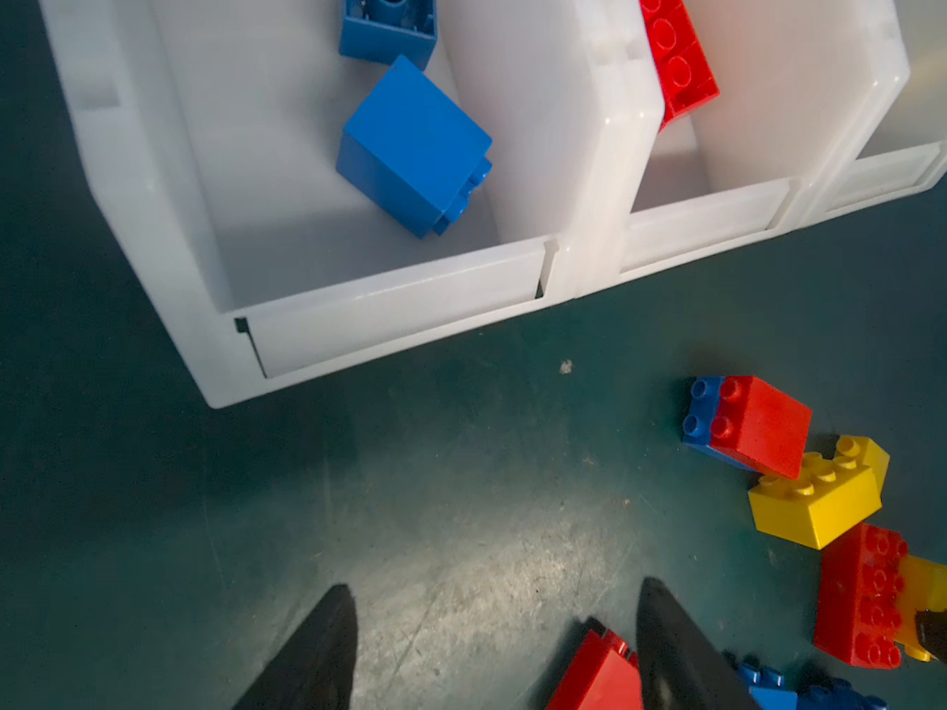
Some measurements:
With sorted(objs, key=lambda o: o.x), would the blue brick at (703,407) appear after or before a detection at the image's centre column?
after
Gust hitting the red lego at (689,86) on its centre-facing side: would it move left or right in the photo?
right
